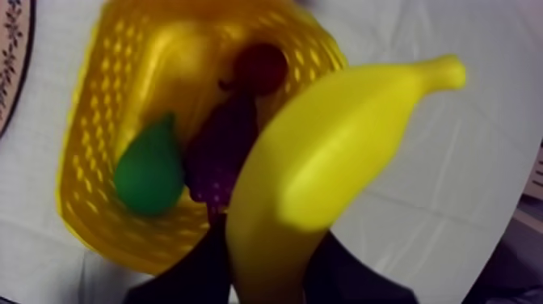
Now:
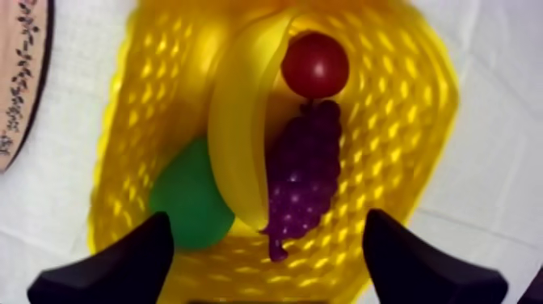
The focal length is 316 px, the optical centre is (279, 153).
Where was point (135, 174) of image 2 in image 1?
[95, 148]
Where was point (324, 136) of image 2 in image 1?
[247, 118]
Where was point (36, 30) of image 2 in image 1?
[20, 35]
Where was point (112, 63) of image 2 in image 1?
[81, 62]
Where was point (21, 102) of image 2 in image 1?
[5, 94]
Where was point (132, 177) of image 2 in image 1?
[92, 151]
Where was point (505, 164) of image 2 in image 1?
[436, 149]
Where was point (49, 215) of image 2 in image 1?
[25, 194]
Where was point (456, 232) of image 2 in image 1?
[390, 212]
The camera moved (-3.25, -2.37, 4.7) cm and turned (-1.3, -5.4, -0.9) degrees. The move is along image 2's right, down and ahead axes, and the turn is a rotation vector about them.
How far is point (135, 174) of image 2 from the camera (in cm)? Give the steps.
In image 1: (95, 148)
Lens distortion: too large to triangulate
Depth ≈ 18.9 cm
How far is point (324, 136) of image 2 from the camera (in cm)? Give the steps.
In image 1: (247, 118)
Lens distortion: small
Without the rotation = (247, 118) rotated by (1.3, 5.4, 0.9) degrees = (277, 111)
Parallax in x = 277 - 324 = -47 px
Pixels from centre = 277 - 279 = -2 px
Depth = (focal length * move right - pixels from centre * move ahead) / parallax = (316 * (-3.25) - (-2) * 4.7) / (-47) = (-1027 - (-9.4)) / (-47) = -1017.6 / (-47) = 21.7 cm
